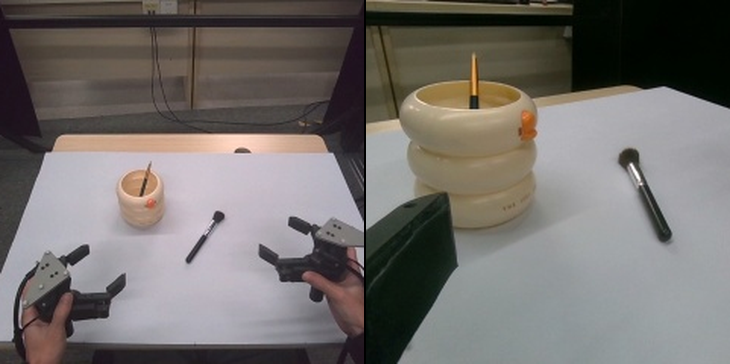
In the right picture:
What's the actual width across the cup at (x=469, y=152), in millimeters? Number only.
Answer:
97
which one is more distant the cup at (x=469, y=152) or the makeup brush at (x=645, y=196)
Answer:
makeup brush
